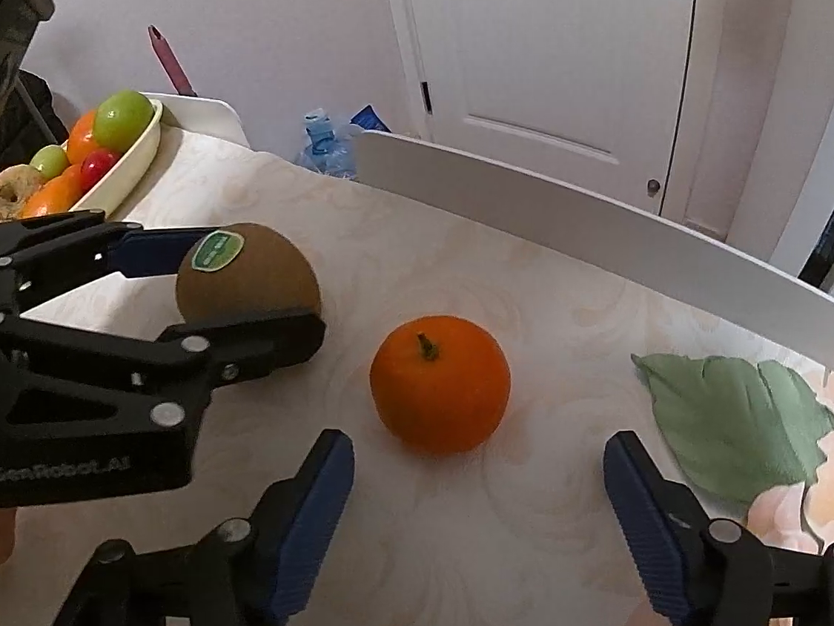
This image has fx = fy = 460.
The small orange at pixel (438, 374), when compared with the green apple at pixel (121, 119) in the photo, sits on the right.
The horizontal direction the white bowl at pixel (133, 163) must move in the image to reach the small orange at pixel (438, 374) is right.
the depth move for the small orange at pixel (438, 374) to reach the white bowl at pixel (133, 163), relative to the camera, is farther
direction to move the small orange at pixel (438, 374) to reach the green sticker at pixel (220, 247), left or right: left
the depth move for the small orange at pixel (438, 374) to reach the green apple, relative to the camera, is farther
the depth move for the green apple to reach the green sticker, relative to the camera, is closer
